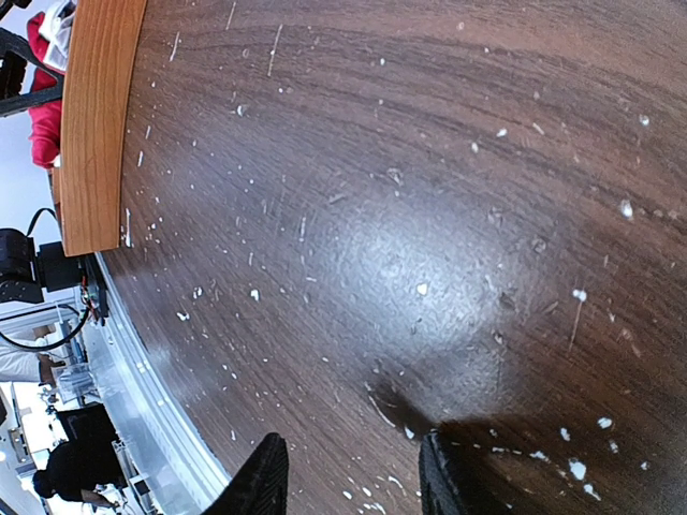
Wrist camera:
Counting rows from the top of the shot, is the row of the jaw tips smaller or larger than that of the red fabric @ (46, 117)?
Larger.
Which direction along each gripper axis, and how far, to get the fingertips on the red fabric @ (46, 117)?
Left by 9.3 inches, then up by 4.2 inches, then forward by 6.5 inches.
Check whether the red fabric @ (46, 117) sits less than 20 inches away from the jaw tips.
Yes.
